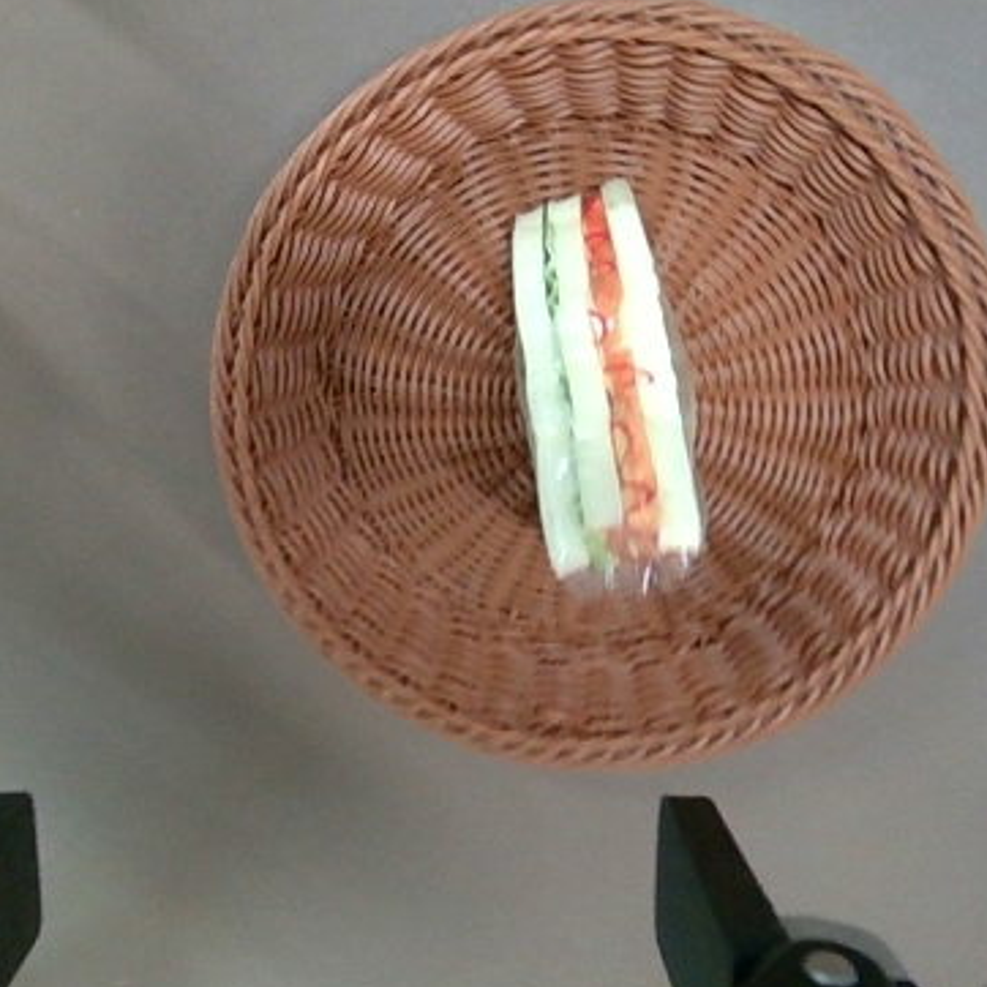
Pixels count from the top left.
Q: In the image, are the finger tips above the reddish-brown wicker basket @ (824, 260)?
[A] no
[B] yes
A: A
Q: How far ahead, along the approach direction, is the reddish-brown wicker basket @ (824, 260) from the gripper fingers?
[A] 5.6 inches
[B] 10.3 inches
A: B
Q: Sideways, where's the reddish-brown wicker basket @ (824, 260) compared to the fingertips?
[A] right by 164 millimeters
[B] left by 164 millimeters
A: A
